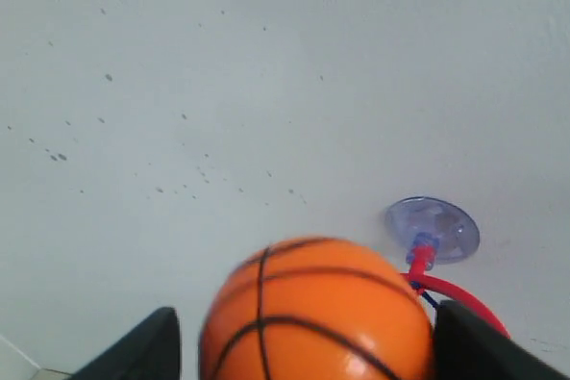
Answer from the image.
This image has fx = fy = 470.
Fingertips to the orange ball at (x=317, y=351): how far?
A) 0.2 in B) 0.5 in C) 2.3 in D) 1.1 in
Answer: D
